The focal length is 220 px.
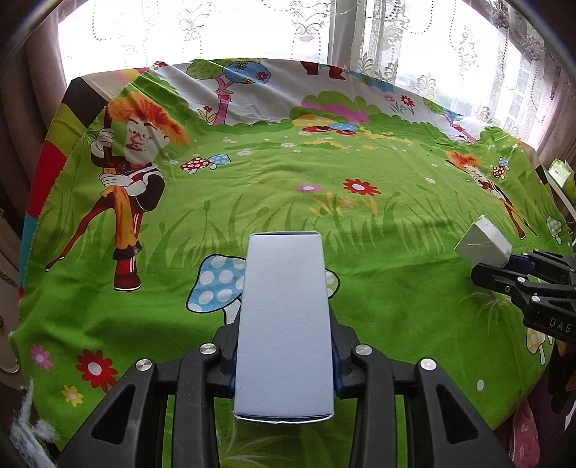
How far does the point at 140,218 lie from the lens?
187mm

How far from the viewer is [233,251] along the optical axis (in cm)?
16.6

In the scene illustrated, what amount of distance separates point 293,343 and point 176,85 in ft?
1.440

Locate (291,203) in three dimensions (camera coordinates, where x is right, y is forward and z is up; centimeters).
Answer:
(0.6, 20.3, 4.2)

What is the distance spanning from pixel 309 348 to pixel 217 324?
0.066 m

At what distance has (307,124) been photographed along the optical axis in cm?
35.1

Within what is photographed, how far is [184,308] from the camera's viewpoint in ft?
0.425

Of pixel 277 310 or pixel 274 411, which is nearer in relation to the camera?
pixel 274 411

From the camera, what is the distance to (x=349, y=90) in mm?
377

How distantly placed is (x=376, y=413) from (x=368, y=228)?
15.8 cm

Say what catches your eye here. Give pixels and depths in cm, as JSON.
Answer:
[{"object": "green cartoon cloth", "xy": [360, 252], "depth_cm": 16.8}, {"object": "tall pale-blue box", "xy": [284, 324], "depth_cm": 8.3}]

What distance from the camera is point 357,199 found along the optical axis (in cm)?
20.9

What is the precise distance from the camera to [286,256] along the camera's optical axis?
0.099 m

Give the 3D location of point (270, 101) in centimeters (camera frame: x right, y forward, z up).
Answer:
(-2.6, 34.6, 27.2)

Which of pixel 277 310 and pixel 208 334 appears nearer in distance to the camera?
pixel 277 310

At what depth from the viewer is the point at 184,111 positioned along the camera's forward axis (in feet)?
0.889

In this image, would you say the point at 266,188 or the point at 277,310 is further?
the point at 266,188

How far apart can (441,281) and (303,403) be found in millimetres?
155
